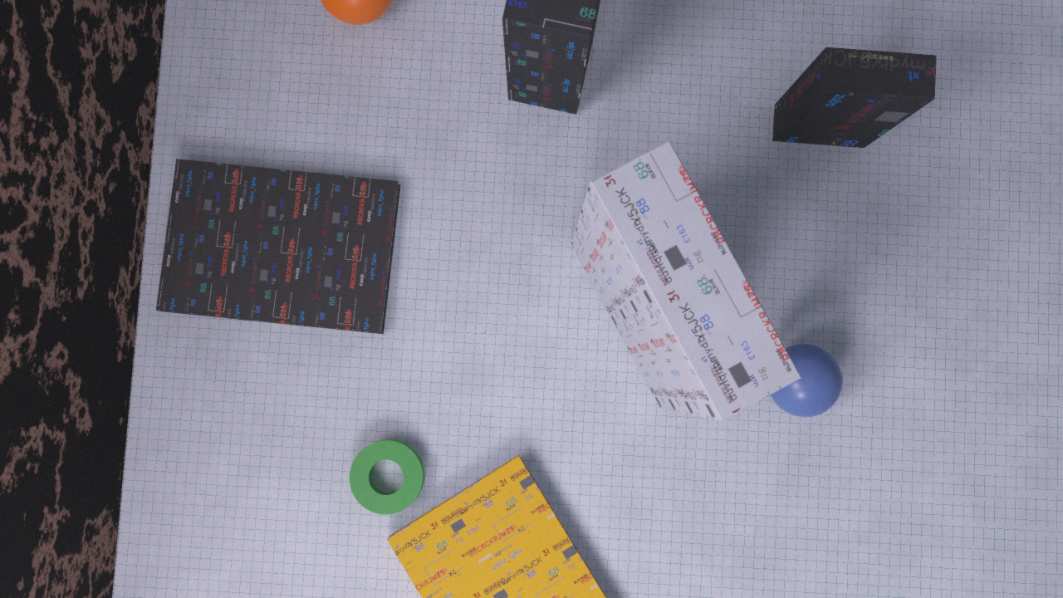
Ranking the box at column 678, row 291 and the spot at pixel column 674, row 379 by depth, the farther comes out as the spot at pixel column 674, row 379.
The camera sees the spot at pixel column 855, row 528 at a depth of 0.90 meters.
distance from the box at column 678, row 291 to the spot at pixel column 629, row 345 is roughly 0.26 meters
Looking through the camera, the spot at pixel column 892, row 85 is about 0.77 meters away.
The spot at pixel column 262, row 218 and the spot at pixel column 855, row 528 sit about 0.63 meters from each other.
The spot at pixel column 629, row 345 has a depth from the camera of 0.88 meters.
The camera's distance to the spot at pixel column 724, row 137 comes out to 0.93 meters.
